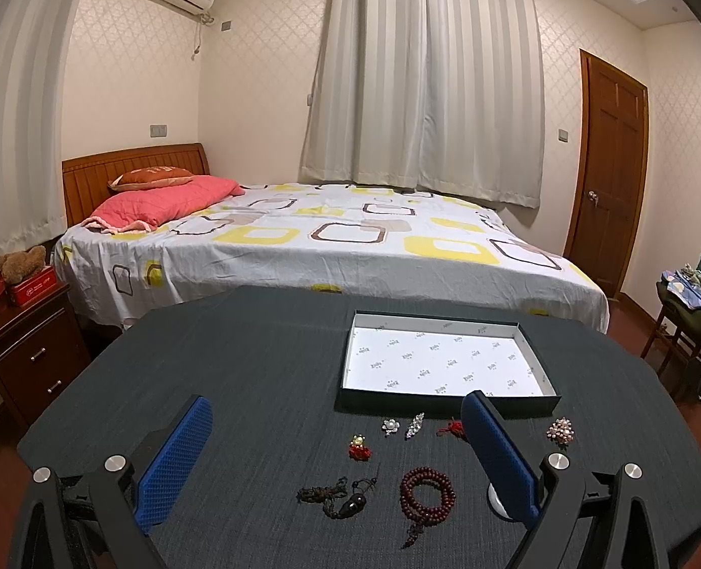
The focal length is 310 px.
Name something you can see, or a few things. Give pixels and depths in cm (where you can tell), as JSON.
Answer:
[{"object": "white flower brooch", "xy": [390, 426], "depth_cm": 35.4}, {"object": "silver leaf pin", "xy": [415, 426], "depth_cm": 35.4}, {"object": "dark corded pendant", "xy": [354, 503], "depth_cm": 25.3}, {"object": "red bead bracelet", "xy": [427, 495]}]

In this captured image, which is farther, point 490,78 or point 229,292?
point 490,78

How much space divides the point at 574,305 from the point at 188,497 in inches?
37.20

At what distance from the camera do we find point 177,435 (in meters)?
0.077

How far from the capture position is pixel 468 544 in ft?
0.674

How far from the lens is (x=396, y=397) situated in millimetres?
369

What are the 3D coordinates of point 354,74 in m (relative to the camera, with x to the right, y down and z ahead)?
(0.040, -1.422, 1.731)

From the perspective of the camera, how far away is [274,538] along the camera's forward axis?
212 mm

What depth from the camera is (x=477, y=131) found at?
5.695ft

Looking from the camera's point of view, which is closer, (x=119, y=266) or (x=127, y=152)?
(x=119, y=266)

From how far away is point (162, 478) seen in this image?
63mm

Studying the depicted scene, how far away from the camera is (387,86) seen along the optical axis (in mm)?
1703

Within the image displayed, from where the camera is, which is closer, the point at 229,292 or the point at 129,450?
the point at 129,450

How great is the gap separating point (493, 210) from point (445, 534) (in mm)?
2125

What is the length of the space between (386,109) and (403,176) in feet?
1.541

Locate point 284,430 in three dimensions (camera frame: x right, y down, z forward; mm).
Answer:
(-80, 180, 344)

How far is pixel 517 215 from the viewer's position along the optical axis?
1.975 meters

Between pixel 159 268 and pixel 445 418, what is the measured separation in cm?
88.2
